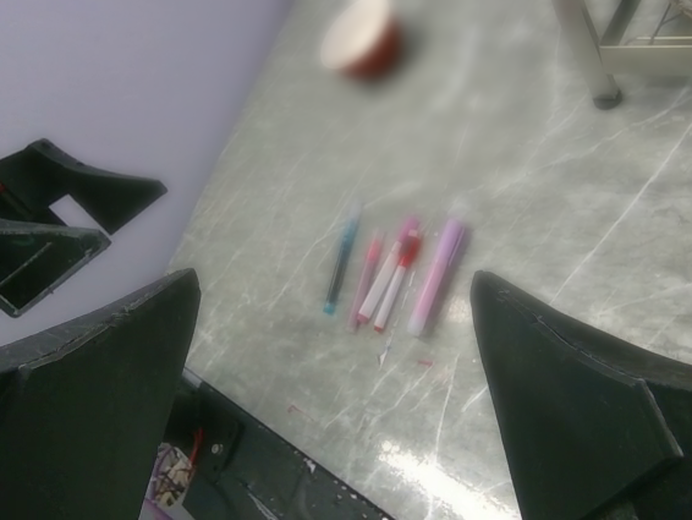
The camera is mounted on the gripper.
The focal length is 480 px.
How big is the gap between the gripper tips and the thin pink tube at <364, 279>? 37.8 cm
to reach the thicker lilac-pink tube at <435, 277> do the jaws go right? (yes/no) Yes
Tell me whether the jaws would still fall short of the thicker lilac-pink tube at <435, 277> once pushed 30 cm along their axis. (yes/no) No
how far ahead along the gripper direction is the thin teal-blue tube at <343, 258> 24.8 cm
